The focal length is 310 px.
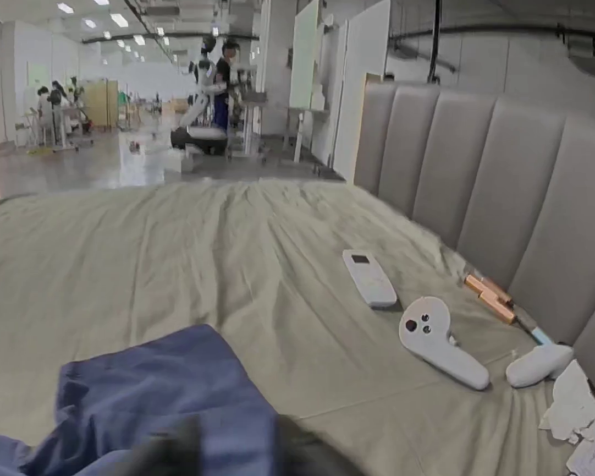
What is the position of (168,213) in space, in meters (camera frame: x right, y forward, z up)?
(-0.263, 0.609, 0.057)

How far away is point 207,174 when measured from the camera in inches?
114.60

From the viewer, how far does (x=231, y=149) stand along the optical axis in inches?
159.36

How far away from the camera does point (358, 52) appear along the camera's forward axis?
2.64 meters

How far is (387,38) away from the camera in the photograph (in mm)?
2093

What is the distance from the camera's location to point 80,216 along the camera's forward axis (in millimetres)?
551

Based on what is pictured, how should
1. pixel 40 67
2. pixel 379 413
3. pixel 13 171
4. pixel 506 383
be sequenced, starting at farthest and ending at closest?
pixel 40 67 > pixel 13 171 > pixel 506 383 > pixel 379 413

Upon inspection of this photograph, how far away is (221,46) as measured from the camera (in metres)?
3.46

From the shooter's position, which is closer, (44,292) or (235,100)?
(44,292)

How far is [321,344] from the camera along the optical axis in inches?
12.83

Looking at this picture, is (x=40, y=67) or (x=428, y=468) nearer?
(x=428, y=468)

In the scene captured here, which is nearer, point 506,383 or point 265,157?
point 506,383

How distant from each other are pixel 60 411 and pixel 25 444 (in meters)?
0.04

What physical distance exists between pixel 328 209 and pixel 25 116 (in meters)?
6.88

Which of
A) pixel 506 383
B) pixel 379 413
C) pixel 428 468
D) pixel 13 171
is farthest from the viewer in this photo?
pixel 13 171

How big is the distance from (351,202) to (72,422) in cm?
76.1

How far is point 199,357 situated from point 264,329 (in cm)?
8.6

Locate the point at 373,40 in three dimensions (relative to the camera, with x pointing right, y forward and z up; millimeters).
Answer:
(700, 2334, 1676)

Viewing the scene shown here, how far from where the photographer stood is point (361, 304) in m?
0.41

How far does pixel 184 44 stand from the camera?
5660 millimetres

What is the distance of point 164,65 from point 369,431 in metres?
7.24

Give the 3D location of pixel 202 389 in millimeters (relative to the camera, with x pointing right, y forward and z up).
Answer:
(-78, 232, -127)

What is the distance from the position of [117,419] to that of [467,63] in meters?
7.91
